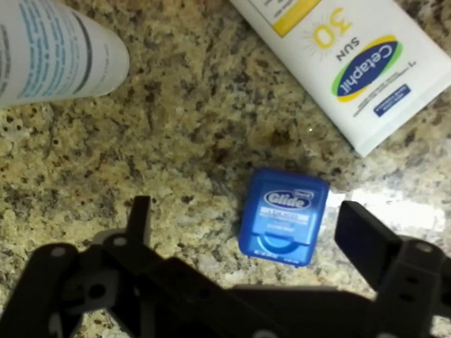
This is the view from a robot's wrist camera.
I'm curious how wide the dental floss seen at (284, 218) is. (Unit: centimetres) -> 4.0 centimetres
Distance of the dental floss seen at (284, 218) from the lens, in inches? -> 7.2 inches
